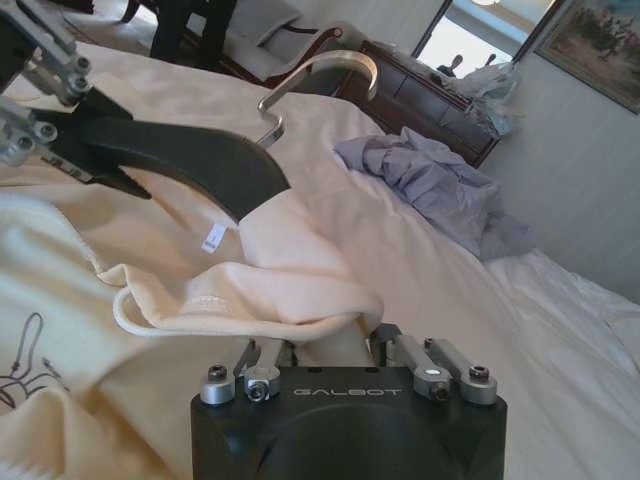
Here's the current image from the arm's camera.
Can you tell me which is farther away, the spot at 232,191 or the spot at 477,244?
The spot at 477,244
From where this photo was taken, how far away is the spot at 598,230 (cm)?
Approx. 282.2cm
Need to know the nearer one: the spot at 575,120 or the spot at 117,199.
The spot at 117,199
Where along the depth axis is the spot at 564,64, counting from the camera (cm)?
Approx. 266.9cm
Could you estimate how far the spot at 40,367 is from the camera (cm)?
Approx. 19.3cm
